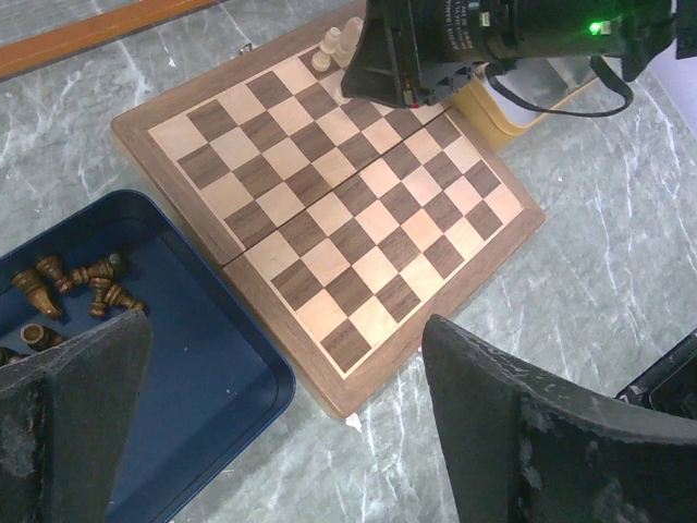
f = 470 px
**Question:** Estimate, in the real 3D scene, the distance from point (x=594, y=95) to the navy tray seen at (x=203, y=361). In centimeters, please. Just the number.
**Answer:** 56.1

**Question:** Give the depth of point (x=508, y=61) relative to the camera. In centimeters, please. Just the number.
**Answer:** 27.9

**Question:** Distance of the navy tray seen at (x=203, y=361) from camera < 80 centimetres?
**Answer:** Yes

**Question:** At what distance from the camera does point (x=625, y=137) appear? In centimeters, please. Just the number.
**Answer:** 60.3

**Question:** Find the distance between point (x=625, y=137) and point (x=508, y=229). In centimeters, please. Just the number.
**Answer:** 26.6

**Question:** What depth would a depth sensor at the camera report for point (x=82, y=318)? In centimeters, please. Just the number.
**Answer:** 31.5

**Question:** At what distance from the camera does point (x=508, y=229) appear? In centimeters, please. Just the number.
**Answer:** 45.7

